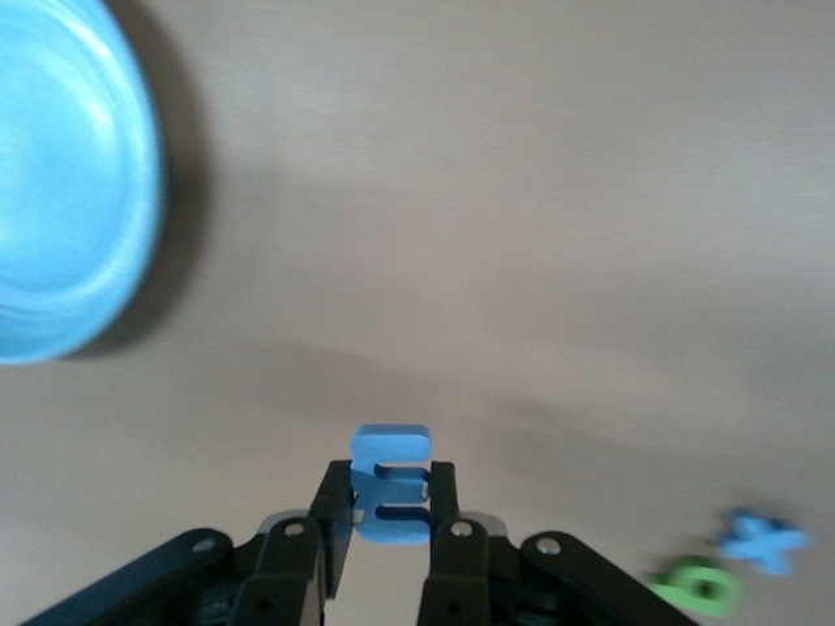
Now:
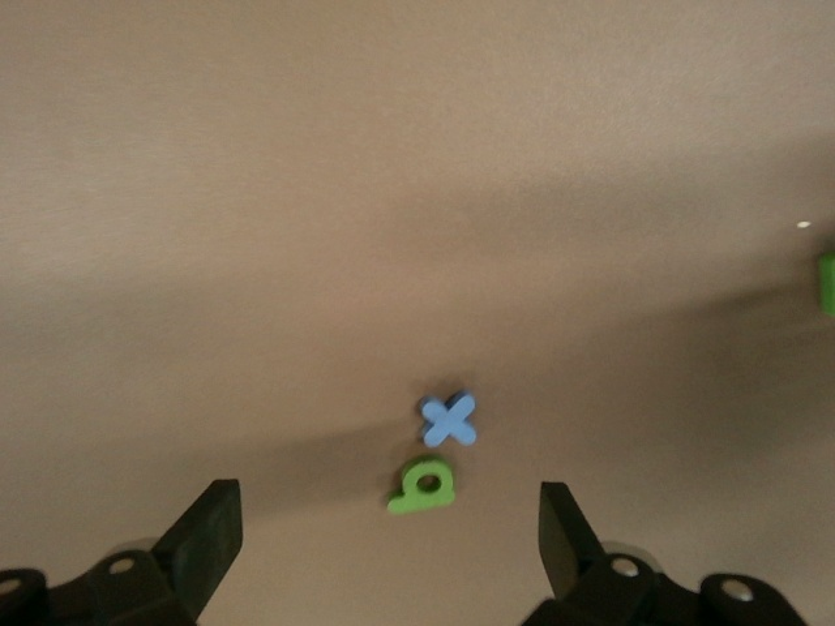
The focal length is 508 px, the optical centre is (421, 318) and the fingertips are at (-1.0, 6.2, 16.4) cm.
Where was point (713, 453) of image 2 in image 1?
out of view
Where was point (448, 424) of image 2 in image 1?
[759, 547]
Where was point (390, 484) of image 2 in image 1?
[655, 566]
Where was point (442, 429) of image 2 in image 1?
[751, 549]
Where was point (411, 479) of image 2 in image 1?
[691, 576]
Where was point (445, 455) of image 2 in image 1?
[738, 571]
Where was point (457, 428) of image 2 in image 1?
[768, 555]
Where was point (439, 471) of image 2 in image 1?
[728, 584]
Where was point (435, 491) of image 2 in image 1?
[711, 598]
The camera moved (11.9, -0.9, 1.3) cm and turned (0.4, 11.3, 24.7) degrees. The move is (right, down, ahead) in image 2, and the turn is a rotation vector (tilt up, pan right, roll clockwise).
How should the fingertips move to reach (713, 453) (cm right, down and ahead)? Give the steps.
Match in image 1: out of view, so can't triangulate
Depth by eye ≈ 26.0 cm
Right of the camera ≈ 15.1 cm
Down from the camera ≈ 7.0 cm
From the fingertips = (right, down, depth) - fingertips = (15.1, 7.0, 26.0) - (-1.0, 6.2, 16.4) = (16.1, 0.8, 9.6) cm
Between the fingers? no
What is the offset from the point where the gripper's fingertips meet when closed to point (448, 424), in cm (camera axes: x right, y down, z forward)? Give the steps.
Match in image 1: (759, 547)
Lens distortion: small
Corrected for the turn = (759, 547) rotated by (-0.4, -11.3, -24.7) degrees = (688, 400)
Shift in x = 688 - 448 = 240 px
Pixels from centre = 688 - 421 = 267 px
Depth = (focal length × move right - pixels from centre × move ahead) / shift = (508 × 11.9 - 267 × 1.3) / 240 = (6045.2 - 347.1) / 240 = 5698.1 / 240 = 23.7 cm
Right of the camera = (x - centre x) × depth / focal length = (448 - 421) × 23.7 / 508 = 1.3 cm
Down from the camera = (y - centre y) × depth / focal length = (424 - 318) × 23.7 / 508 = 4.9 cm
From the fingertips = (right, down, depth) - fingertips = (1.3, 4.9, 23.7) - (-1.0, 6.2, 16.4) = (2.3, -1.3, 7.3) cm
Between the fingers? no
